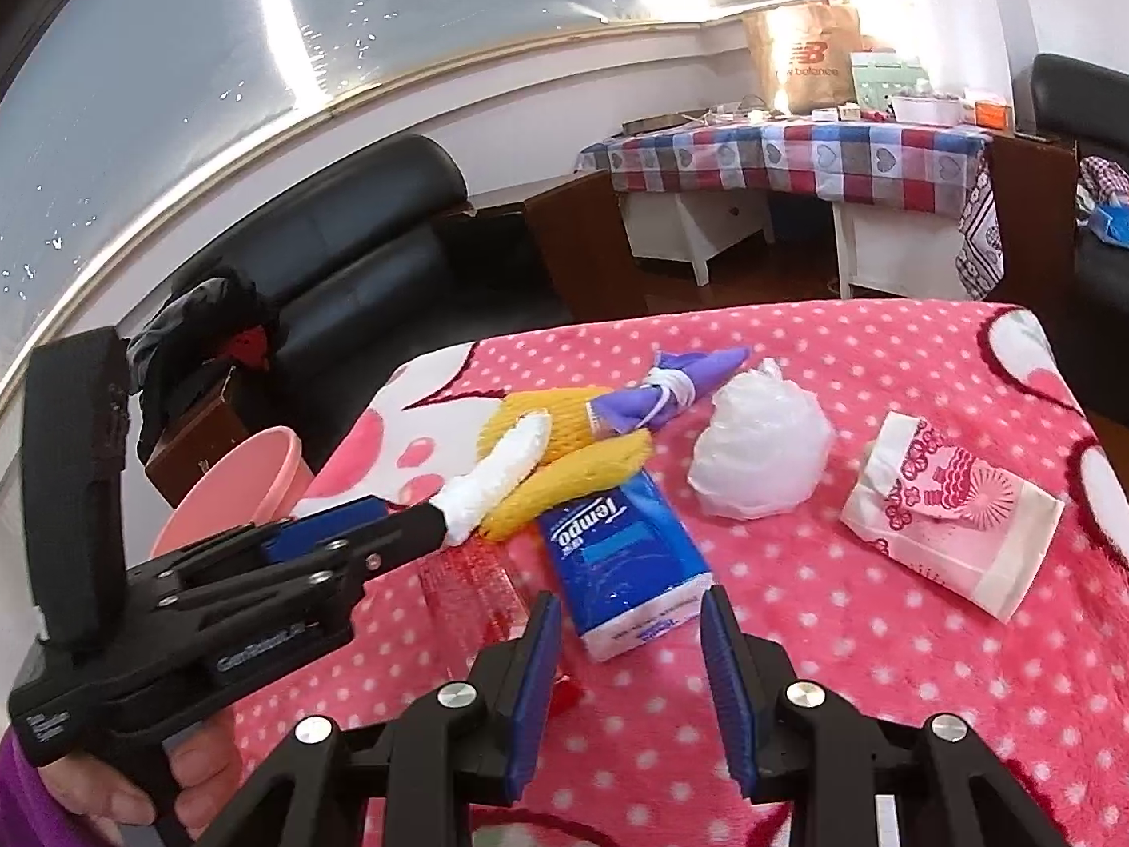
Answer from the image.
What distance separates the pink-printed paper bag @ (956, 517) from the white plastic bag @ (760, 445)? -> About 3.3 inches apart.
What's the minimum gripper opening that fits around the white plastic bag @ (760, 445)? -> Something like 2.0 inches.
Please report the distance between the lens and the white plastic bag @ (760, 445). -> The depth is 7.3 inches.
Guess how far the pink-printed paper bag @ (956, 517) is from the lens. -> About 6.1 inches.
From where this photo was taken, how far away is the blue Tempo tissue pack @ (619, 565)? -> Its depth is about 7.1 inches.
